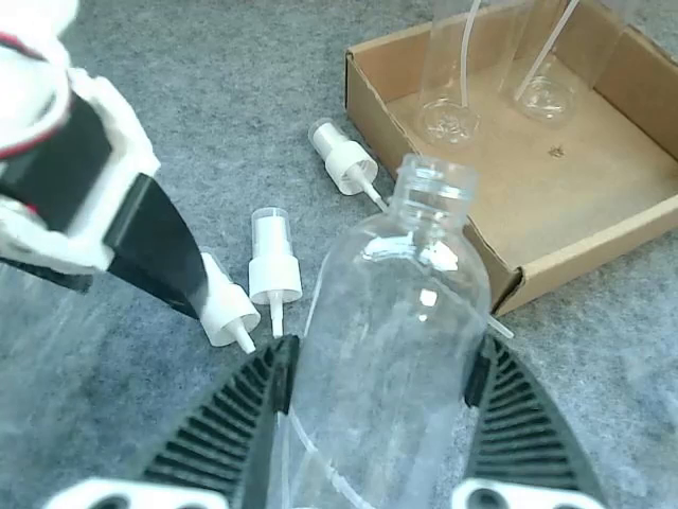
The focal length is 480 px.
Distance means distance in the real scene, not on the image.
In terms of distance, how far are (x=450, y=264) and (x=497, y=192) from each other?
0.423 ft

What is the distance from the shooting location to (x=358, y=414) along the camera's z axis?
0.448ft

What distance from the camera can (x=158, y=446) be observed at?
0.313 feet

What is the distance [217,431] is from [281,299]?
104 mm

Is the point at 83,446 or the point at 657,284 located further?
the point at 657,284

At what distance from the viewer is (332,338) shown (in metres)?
0.138

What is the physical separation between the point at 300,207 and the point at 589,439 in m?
0.164

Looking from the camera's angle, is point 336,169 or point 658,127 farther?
point 658,127

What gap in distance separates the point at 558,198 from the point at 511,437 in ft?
0.566

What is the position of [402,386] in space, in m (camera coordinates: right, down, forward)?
(0.014, 0.037, 0.134)

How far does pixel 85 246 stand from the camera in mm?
120

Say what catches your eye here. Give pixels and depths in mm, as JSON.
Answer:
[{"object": "box", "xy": [593, 249], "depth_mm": 191}, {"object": "bottle", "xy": [392, 308], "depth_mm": 132}]

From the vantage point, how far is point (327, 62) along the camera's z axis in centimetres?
30.4

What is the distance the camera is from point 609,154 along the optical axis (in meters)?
0.263

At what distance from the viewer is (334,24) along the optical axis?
32.4cm

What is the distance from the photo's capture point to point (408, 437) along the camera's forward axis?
138mm

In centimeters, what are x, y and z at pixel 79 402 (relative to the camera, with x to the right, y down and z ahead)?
(-10.8, 5.9, 19.1)

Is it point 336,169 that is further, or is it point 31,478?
point 336,169
